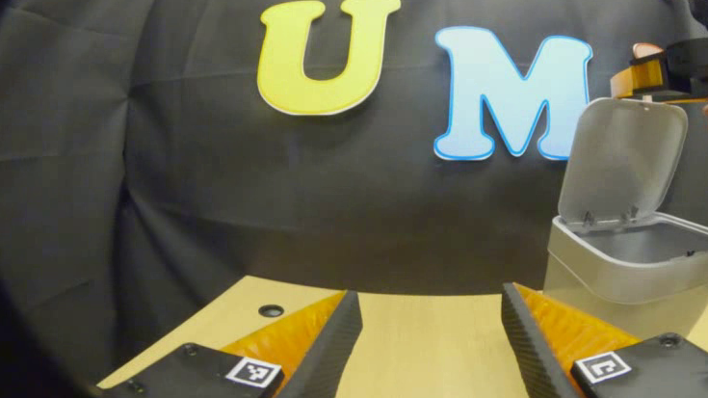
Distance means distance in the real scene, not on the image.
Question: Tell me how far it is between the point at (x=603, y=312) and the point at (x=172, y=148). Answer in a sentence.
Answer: The distance from the point at (x=603, y=312) to the point at (x=172, y=148) is 101.6 centimeters.

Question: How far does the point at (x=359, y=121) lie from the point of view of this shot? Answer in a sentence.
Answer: The range from the camera to the point at (x=359, y=121) is 65.0 centimeters.

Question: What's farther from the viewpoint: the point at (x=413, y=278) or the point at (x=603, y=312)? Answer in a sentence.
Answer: Depth comparison of the point at (x=413, y=278) and the point at (x=603, y=312): the farther is the point at (x=413, y=278).

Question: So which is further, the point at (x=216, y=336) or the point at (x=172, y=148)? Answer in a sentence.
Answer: Comparing the point at (x=172, y=148) and the point at (x=216, y=336), the more distant object is the point at (x=172, y=148).

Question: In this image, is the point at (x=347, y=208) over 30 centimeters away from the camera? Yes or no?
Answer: Yes.

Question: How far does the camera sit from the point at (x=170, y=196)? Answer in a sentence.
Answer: The point at (x=170, y=196) is at a depth of 83.0 centimeters.

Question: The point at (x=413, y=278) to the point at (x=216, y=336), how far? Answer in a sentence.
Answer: The estimated distance from the point at (x=216, y=336) to the point at (x=413, y=278) is 49.1 centimeters.

